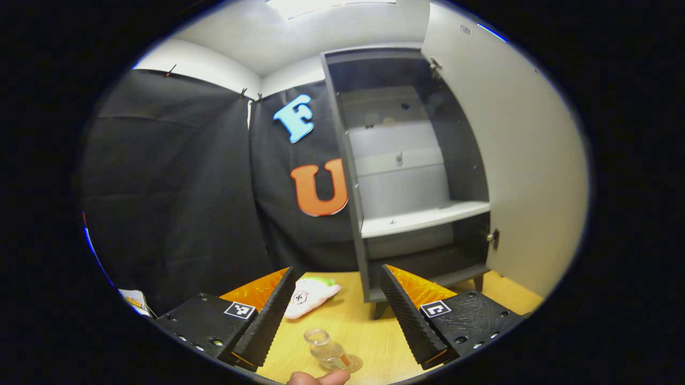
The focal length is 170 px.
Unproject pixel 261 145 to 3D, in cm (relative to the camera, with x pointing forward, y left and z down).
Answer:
(87.9, 46.2, -32.6)

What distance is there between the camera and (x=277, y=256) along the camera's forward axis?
86.1cm

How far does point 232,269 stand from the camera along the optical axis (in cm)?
63.2

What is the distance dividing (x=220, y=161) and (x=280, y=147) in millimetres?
354

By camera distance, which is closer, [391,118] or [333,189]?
[391,118]

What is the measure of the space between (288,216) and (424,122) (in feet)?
2.653

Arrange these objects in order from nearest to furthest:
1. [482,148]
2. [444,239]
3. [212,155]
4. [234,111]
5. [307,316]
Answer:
1. [482,148]
2. [307,316]
3. [444,239]
4. [212,155]
5. [234,111]

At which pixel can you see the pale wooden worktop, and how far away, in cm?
(363, 321), 38.2 cm

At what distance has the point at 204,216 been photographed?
0.580m

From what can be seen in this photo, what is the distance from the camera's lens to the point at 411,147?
582 mm

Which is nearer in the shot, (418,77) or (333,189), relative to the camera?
(418,77)

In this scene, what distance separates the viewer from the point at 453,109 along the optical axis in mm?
366

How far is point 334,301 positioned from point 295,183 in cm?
65.0

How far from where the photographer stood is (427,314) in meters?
0.060

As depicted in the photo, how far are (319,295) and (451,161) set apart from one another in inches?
26.43

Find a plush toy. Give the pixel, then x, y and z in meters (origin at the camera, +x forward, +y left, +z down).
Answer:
[310, 295], at (0.444, 0.095, 0.358)

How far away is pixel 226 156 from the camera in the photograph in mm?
724

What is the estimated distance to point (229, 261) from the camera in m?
0.635

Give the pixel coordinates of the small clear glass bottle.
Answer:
(327,350)

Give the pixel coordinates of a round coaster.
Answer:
[353,366]

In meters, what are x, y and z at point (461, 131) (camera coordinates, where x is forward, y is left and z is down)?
(0.375, -0.347, -0.209)
